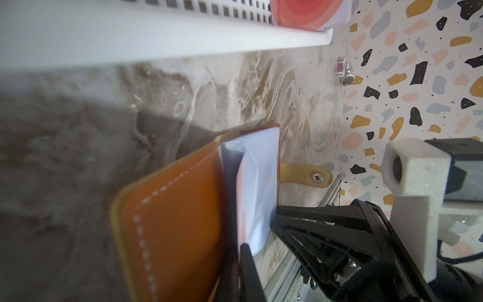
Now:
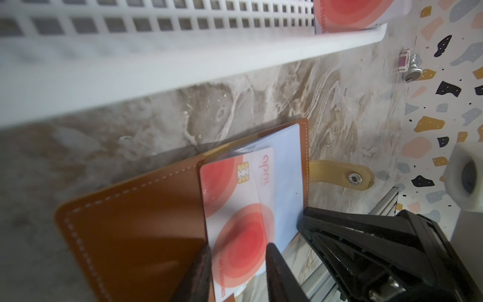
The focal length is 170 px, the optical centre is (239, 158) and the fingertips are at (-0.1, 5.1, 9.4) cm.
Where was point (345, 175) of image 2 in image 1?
[309, 175]
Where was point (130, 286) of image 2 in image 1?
out of view
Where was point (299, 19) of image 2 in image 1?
[257, 14]
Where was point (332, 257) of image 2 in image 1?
[302, 249]
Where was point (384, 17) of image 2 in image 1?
[331, 22]
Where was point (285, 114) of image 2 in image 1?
[248, 111]
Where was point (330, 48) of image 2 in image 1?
[290, 42]
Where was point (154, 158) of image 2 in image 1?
[91, 165]
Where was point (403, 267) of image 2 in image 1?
[358, 249]
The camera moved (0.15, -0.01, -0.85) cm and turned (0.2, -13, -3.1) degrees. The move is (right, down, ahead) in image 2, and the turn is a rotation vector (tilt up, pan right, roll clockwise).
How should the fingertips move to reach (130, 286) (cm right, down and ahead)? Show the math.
In image 1: out of view, so can't triangulate
Estimated depth ≈ 7.5 cm
Right of the camera ≈ -4.8 cm
Down from the camera ≈ 5.3 cm
Offset = (right, down, depth) − fingertips = (-4.8, 5.3, 7.5) − (-0.1, 5.1, 9.4) = (-4.7, 0.2, -1.9) cm
Would closing now pinch that exact spot? maybe
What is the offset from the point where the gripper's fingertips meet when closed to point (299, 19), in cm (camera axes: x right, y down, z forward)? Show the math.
In image 1: (257, 14)
Lens distortion: small
With the camera's turn undone = (257, 14) rotated by (-0.2, 13, 3.1) degrees = (306, 9)
Parallax in y = 9 − 19 = -10 px
Pixels from centre = 9 − 158 = -149 px
Depth = (focal length × move down − pixels from centre × move ahead) ÷ parallax = (170 × (-0.01) − (-149) × (-0.85)) ÷ (-10) = (-1.7 − 126.65) ÷ (-10) = -128.35 ÷ (-10) = 12.8 cm
Right of the camera ≈ 4.6 cm
Down from the camera ≈ -9.8 cm
Offset = (right, down, depth) − fingertips = (4.6, -9.8, 12.8) − (-0.1, 5.1, 9.4) = (4.7, -14.9, 3.4) cm
Would closing now pinch that exact spot? no
